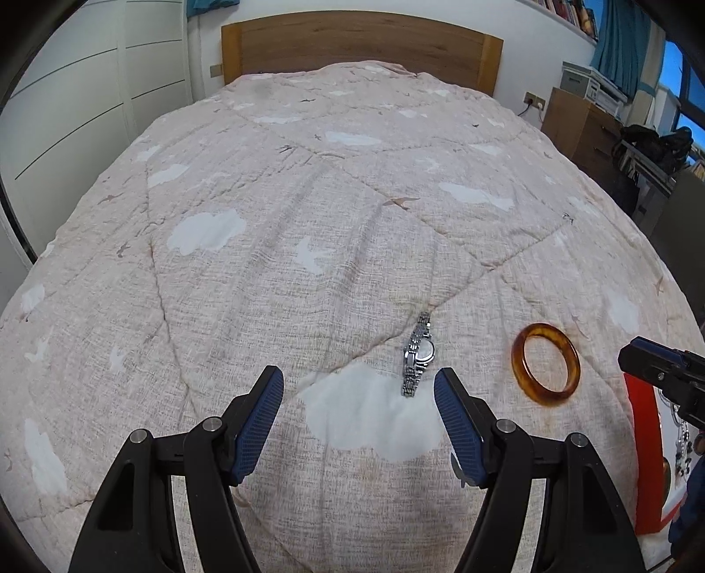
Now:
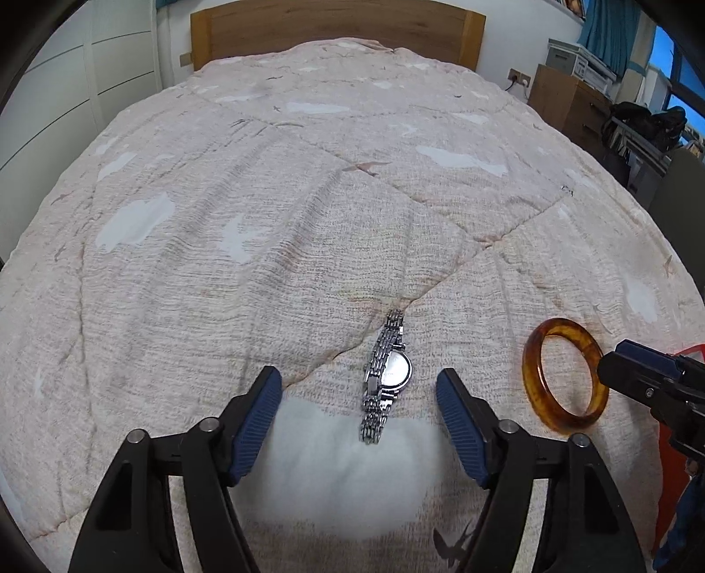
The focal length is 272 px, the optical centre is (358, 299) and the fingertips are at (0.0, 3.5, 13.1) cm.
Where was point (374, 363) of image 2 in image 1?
[411, 345]
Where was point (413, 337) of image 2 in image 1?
[436, 331]
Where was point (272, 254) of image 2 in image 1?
[341, 270]
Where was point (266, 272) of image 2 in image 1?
[338, 282]
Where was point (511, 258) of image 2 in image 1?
[508, 279]
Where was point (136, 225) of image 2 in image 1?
[209, 234]
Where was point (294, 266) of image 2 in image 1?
[355, 279]
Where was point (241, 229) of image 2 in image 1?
[311, 248]
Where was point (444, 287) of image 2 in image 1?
[458, 298]
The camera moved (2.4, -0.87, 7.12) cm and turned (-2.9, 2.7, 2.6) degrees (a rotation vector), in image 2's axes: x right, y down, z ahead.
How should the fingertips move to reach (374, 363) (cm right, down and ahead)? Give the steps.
In image 1: (411, 345)
Lens distortion: small
Without the rotation = (411, 345) rotated by (2.9, -2.7, -2.6) degrees = (399, 329)
Disparity in y = 329 - 363 = -34 px
Pixels from centre = 329 - 299 = 30 px
Depth = (focal length * move down - pixels from centre * move ahead) / disparity = (272 * (-0.87) - 30 * 7.12) / (-34) = (-236.64 - 213.6) / (-34) = -450.24 / (-34) = 13.2 cm
Right of the camera = (x - centre x) * depth / focal length = (374 - 358) * 13.2 / 272 = 0.8 cm
Down from the camera = (y - centre y) * depth / focal length = (363 - 299) * 13.2 / 272 = 3.1 cm
From the fingertips = (right, down, depth) - fingertips = (0.8, 3.1, 13.2) - (0.0, 3.5, 13.1) = (0.8, -0.4, 0.1) cm
Is that point where the fingertips would close? yes
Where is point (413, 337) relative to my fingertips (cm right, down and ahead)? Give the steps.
In image 1: (436, 331)
Lens distortion: small
Without the rotation = (436, 331) rotated by (2.9, -2.7, -2.6) degrees = (423, 314)
Disparity in y = 314 - 337 = -23 px
Pixels from centre = 314 - 299 = 15 px
Depth = (focal length * move down - pixels from centre * move ahead) / disparity = (272 * (-0.87) - 15 * 7.12) / (-23) = (-236.64 - 106.8) / (-23) = -343.44 / (-23) = 14.9 cm
Right of the camera = (x - centre x) * depth / focal length = (413 - 358) * 14.9 / 272 = 3.0 cm
Down from the camera = (y - centre y) * depth / focal length = (337 - 299) * 14.9 / 272 = 2.1 cm
From the fingertips = (right, down, depth) - fingertips = (3.0, 2.1, 14.9) - (0.0, 3.5, 13.1) = (3.0, -1.4, 1.8) cm
Is that point where the fingertips would close? no
